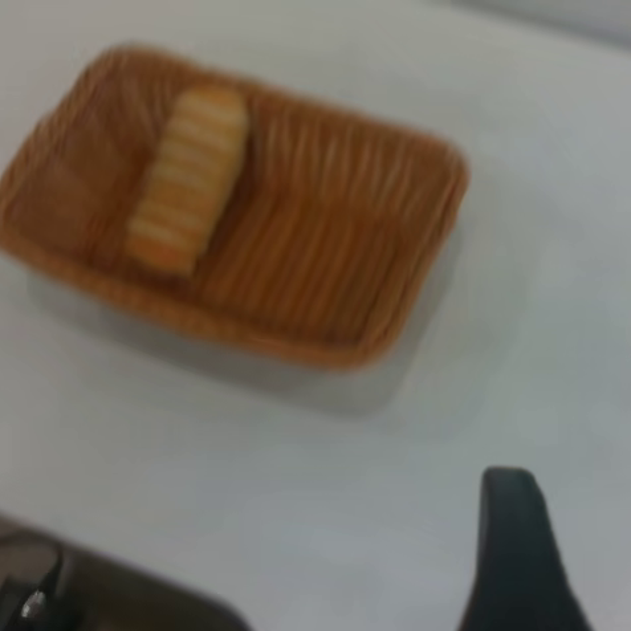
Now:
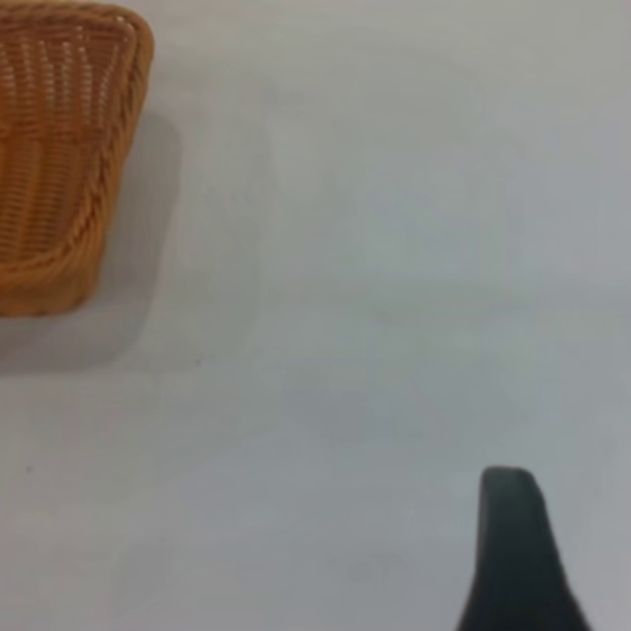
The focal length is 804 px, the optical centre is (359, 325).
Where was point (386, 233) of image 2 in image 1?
[620, 376]
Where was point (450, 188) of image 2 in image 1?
out of view
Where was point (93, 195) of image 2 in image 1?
[394, 308]
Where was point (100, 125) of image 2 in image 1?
[404, 220]
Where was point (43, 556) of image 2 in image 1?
[282, 569]
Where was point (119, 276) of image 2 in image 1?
[387, 354]
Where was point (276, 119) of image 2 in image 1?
[550, 242]
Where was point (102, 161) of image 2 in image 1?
[406, 281]
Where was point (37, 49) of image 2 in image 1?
[375, 156]
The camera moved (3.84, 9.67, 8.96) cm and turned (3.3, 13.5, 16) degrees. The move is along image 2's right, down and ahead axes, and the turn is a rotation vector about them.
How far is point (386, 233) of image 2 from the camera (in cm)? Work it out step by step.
Same point in image 1: (620, 376)
Lens distortion: small
With the camera's turn undone = (620, 376) rotated by (-3.3, -13.5, -16) degrees = (435, 374)
Shift in y = 374 - 233 = 141 px
Pixels from centre = 374 - 325 = 49 px
Depth = (focal length * move down - pixels from centre * move ahead) / shift = (804 * 9.67 - 49 * 8.96) / 141 = (7774.68 - 439.04) / 141 = 7335.64 / 141 = 52.0 cm
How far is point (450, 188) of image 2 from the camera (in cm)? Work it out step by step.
Same point in image 1: out of view, so can't triangulate
Estimated depth ~ 54.6 cm
